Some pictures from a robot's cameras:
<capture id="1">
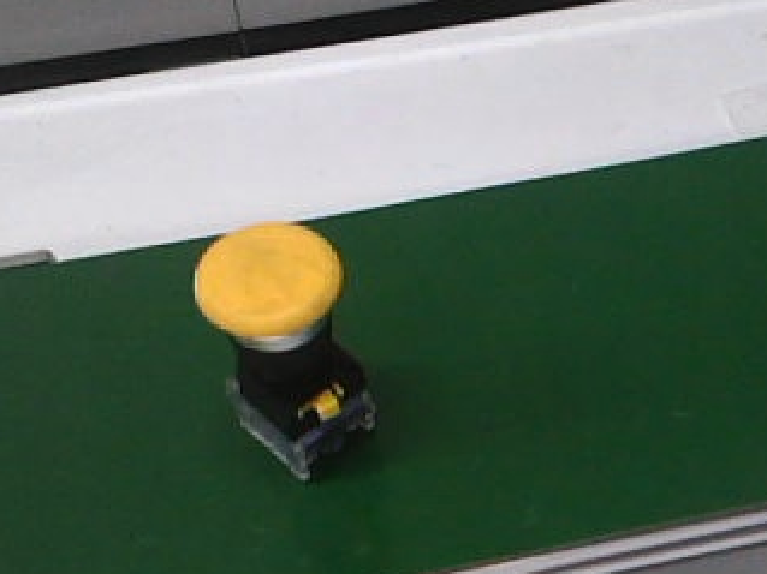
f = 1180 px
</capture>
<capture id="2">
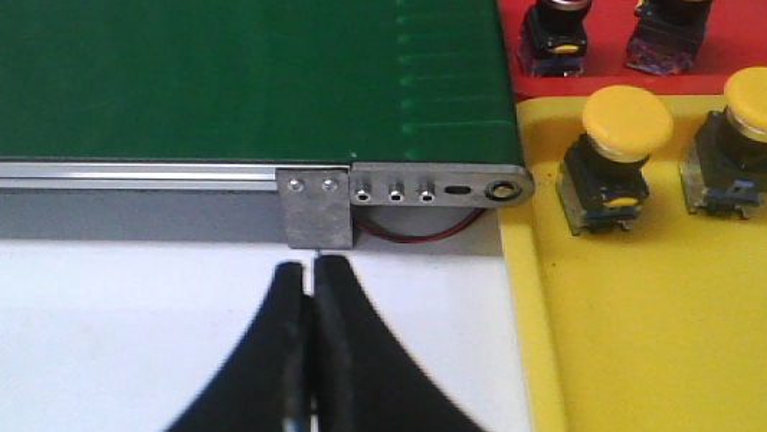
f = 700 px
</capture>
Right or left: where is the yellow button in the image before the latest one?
left

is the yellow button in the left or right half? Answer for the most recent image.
right

